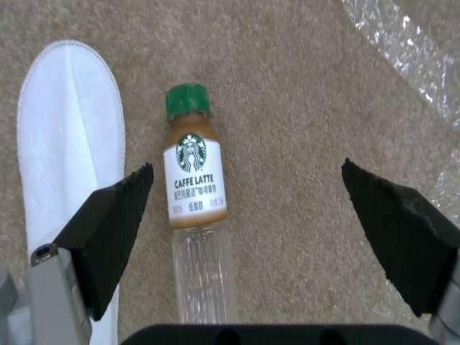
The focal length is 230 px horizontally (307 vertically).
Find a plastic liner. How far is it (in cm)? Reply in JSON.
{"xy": [429, 68], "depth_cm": 24.3}
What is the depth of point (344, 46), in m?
0.24
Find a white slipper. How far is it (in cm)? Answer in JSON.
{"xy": [71, 125], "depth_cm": 22.9}
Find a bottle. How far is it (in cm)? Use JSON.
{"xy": [195, 188], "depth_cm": 19.0}
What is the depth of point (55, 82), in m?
0.23
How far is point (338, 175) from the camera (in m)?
0.24
